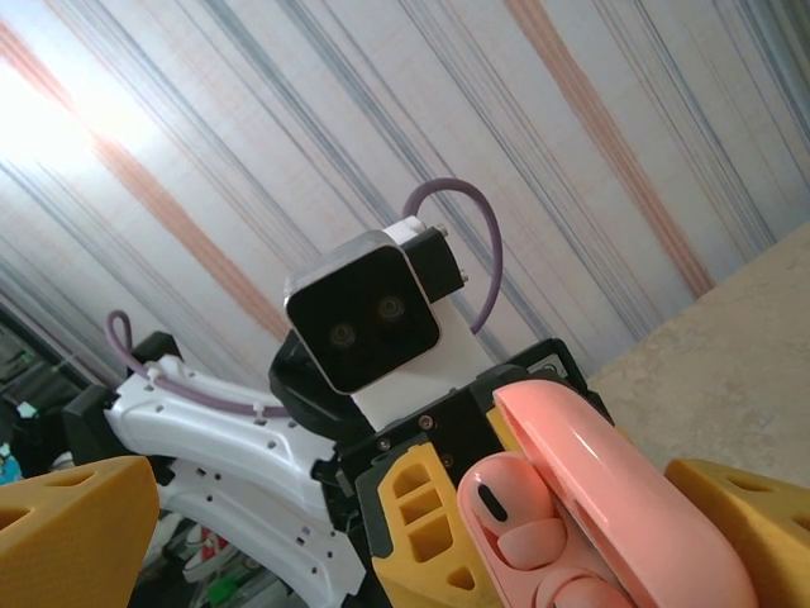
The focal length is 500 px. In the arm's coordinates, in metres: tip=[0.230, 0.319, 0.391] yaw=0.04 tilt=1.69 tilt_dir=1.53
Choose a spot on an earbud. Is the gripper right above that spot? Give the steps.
Earbud: pixel (506, 507)
Going straight down, the gripper lands at: (471, 553)
Error right in the image ~ 0.012 m
Error up in the image ~ 0.001 m
Image right, in the arm's axes = (cos(yaw), sin(yaw)) = (cos(0.04), sin(0.04)) = (0.999, 0.040)
Image up, in the arm's axes = (-sin(yaw), cos(yaw)) = (-0.040, 0.999)
Move = error right * image right + error up * image up = 0.012 * (0.999, 0.040) + 0.001 * (-0.040, 0.999) = (0.012, 0.001) m
New position = tip + move = (0.230, 0.319) + (0.012, 0.001) = (0.242, 0.320) m
Distance to move = sqrt(0.012**2 + 0.001**2) = 0.012 m
Lined up (within 0.02 m)? 0.012 < 0.02, so yes
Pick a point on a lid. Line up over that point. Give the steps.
Lid: pixel (620, 494)
Going straight down, the gripper lands at: (471, 553)
Error right in the image ~ 0.032 m
Error up in the image ~ -0.014 m (as if seen from straight overhead; perspective puts the point's pixel above the landing spot)
Image right, in the arm's axes = (cos(yaw), sin(yaw)) = (cos(0.04), sin(0.04)) = (0.999, 0.040)
Image up, in the arm's axes = (-sin(yaw), cos(yaw)) = (-0.040, 0.999)
Move = error right * image right + error up * image up = 0.032 * (0.999, 0.040) + (-0.014) * (-0.040, 0.999) = (0.033, -0.013) m
New position = tip + move = (0.230, 0.319) + (0.033, -0.013) = (0.263, 0.306) m
Distance to move = sqrt(0.033**2 + (-0.013)**2) = 0.035 m
Lined up before the move (within 0.02 m)? 0.035 >= 0.02, so no
